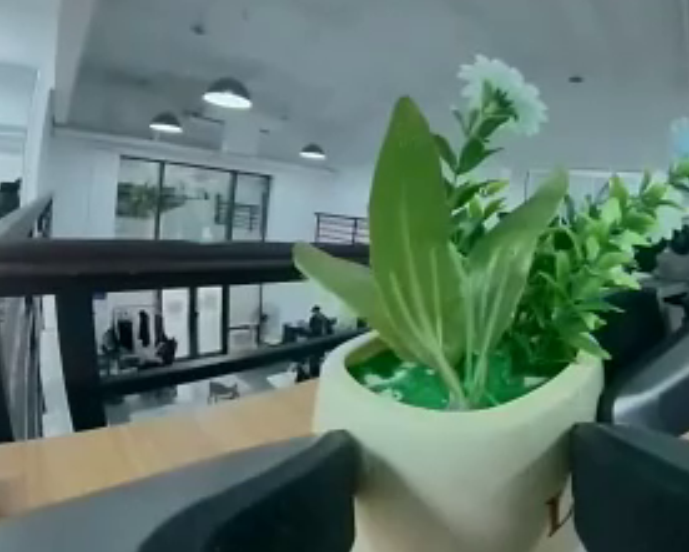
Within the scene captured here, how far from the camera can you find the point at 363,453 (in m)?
0.098

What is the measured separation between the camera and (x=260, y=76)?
607.3cm

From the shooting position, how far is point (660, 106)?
3.858m

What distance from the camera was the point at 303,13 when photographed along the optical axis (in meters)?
4.162

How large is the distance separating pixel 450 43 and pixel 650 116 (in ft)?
10.516

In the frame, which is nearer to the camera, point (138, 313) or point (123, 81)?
point (123, 81)

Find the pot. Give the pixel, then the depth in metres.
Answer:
(458, 483), 0.087 metres

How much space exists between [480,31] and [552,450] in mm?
5138

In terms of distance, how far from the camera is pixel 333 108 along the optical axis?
6893mm

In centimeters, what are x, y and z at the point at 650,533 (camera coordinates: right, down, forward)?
(5.7, 5.5, 5.2)

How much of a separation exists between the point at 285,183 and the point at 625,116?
615.8cm

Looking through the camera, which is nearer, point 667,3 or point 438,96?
point 667,3

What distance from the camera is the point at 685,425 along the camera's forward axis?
9.1 cm

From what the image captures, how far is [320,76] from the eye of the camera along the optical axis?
5959 mm

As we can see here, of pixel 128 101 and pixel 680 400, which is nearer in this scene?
pixel 680 400

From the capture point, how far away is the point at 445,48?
4.515 meters

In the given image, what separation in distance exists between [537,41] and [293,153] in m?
4.832

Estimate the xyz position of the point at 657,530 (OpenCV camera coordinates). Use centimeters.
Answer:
(5.7, 5.3, 5.0)
